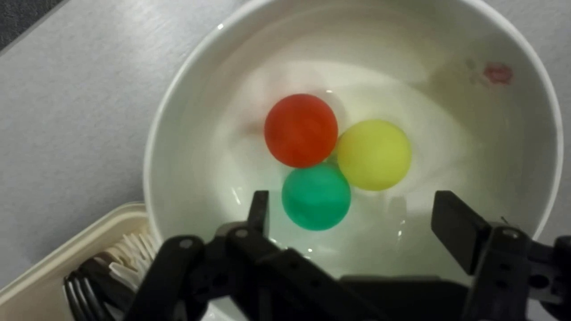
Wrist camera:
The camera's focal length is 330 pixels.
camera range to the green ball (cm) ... 19
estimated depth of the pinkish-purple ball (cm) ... not in view
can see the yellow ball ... yes
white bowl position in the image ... (179,147)
